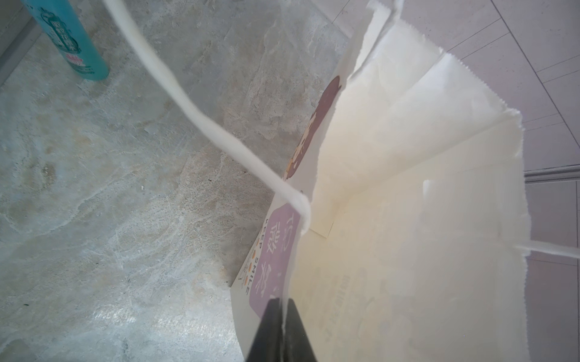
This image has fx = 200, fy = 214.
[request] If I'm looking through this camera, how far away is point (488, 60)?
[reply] 460 millimeters
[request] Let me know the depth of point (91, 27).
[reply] 265 millimeters
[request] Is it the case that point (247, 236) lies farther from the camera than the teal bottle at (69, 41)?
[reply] yes
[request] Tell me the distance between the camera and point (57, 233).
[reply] 237 millimeters
